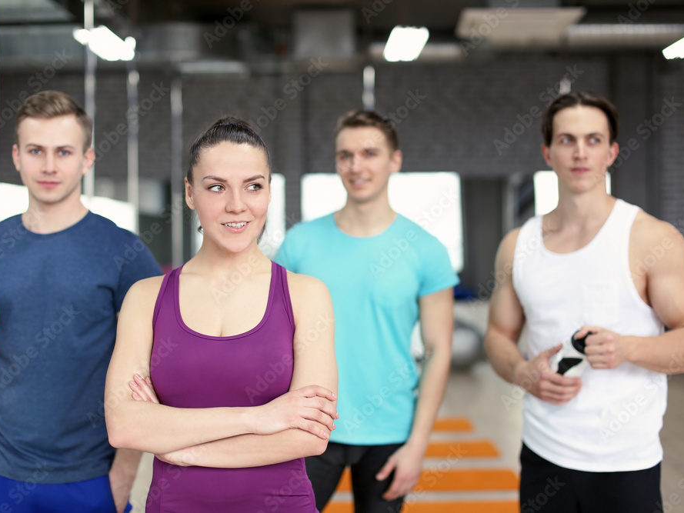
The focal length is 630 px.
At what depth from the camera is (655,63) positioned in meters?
8.97

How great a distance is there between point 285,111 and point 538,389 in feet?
25.7

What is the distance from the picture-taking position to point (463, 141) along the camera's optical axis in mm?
9153

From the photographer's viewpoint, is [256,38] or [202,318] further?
[256,38]

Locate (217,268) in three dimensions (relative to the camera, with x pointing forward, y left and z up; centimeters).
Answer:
(138, 27, -3)

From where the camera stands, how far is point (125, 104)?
29.4 ft

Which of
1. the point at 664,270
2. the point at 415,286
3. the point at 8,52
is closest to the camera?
the point at 664,270

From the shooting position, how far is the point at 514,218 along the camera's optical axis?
937 cm

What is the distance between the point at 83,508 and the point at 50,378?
0.36 m

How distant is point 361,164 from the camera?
2018mm

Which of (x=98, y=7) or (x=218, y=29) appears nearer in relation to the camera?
(x=98, y=7)

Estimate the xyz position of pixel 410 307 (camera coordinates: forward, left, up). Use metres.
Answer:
(2.02, -0.22, -0.16)

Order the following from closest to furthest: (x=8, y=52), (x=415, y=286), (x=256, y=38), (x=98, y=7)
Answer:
(x=415, y=286) → (x=98, y=7) → (x=8, y=52) → (x=256, y=38)

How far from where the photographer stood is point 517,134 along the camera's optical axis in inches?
359

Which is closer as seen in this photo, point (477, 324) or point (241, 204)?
point (241, 204)

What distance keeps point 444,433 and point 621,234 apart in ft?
10.5

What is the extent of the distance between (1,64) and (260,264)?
276 inches

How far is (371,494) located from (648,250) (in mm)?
1082

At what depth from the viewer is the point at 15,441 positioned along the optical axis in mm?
1647

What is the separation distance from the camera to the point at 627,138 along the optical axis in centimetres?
891

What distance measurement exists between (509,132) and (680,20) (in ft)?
8.17

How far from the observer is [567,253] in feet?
6.08

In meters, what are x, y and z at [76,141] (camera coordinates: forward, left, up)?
(1.72, 0.73, 0.31)
